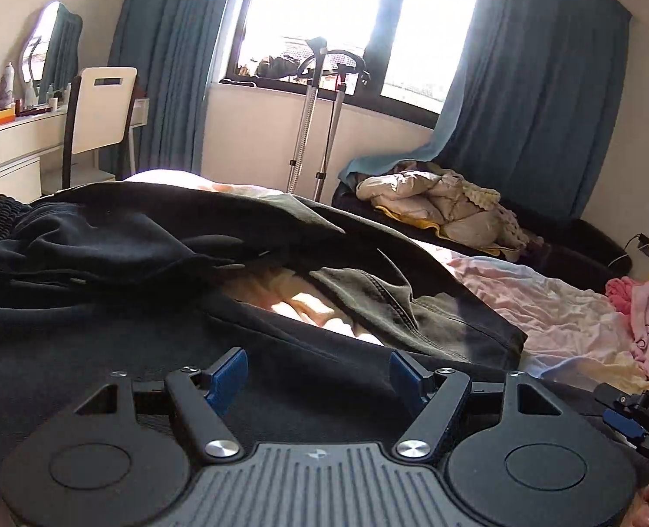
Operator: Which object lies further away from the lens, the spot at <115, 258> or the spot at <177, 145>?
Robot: The spot at <177, 145>.
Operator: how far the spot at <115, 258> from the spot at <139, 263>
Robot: Approx. 2.7 centimetres.
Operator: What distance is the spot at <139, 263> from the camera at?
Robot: Approx. 29.2 centimetres.
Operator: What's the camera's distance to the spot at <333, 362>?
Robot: Approx. 28.1 centimetres.
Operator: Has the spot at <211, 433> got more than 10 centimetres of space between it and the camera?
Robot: No.
